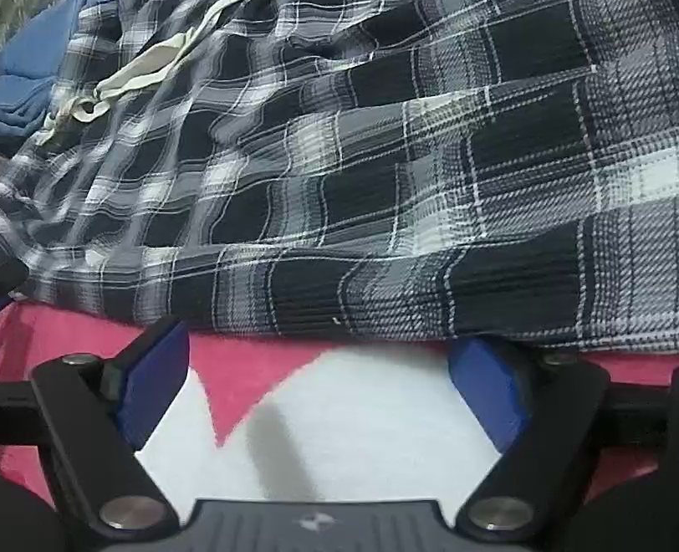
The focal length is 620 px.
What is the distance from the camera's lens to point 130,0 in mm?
570

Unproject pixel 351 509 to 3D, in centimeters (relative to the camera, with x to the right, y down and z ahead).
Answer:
(0.1, 2.6, 6.5)

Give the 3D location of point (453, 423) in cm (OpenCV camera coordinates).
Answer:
(2.8, 3.6, 14.9)

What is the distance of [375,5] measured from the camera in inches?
10.62

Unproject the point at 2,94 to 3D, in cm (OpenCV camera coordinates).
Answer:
(-39.3, -20.3, 62.8)

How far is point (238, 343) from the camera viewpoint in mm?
215

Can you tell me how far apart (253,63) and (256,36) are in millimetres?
26

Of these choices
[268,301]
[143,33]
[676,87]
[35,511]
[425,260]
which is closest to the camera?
[35,511]

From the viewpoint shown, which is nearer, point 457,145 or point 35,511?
point 35,511

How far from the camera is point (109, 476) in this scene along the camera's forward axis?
2.69 inches

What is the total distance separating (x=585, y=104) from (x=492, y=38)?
0.052 m

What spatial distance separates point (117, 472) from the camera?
0.069m

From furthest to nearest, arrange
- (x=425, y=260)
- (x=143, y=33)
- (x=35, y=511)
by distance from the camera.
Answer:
(x=143, y=33)
(x=425, y=260)
(x=35, y=511)

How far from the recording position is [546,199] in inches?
6.10

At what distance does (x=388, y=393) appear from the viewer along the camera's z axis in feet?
0.544

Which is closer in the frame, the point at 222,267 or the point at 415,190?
the point at 415,190

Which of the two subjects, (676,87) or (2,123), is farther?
(2,123)

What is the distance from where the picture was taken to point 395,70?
0.221 meters

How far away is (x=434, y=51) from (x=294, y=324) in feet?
0.351

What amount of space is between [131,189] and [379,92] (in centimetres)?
17.6

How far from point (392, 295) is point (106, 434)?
0.335ft

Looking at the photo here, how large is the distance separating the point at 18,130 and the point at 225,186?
427mm

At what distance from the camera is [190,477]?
0.647 feet
